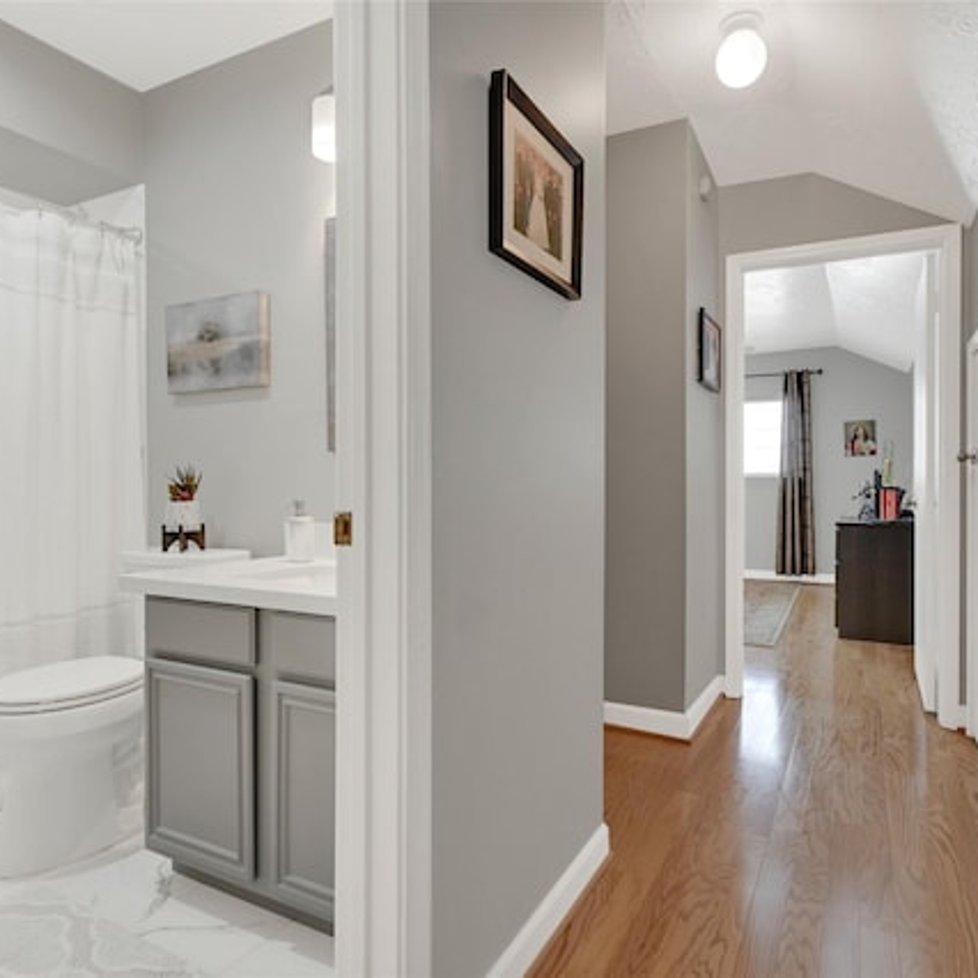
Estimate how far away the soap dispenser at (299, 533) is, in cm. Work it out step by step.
Endpoints: (299, 499), (299, 559)
True size ≈ 19.5 cm
Size in pixels = 559 - 499 = 60 px
Focal length ≈ 700 px
Distance = focal length × true size / size in pixels = 700 × 19.5 / 60 = 227.5 cm
